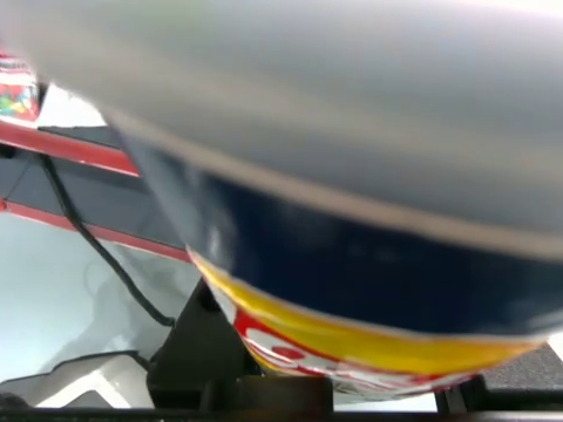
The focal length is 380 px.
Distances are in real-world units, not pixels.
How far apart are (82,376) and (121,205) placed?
0.44 meters

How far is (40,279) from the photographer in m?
1.12

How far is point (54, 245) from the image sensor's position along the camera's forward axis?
114.1 centimetres

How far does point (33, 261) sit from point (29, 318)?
0.15m

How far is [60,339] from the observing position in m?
1.06

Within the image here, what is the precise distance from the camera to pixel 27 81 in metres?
0.70

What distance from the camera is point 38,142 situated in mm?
708

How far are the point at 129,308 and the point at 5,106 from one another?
1.928 ft

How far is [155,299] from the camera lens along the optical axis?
1.09 m

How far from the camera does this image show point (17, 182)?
1.11 m

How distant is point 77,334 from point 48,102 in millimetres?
655

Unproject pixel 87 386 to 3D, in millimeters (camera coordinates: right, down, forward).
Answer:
(-392, 356, 803)

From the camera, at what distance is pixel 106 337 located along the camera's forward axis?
105.6cm

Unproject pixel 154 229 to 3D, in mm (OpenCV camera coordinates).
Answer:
(-335, 49, 1041)

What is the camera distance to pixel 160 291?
109.0 cm

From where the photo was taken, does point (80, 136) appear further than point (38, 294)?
No

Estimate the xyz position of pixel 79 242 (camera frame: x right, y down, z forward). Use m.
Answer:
(-0.578, 0.090, 1.138)

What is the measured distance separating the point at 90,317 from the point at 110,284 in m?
0.10

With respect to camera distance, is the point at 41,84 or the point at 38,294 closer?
the point at 41,84

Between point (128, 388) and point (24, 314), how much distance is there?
19.31 inches
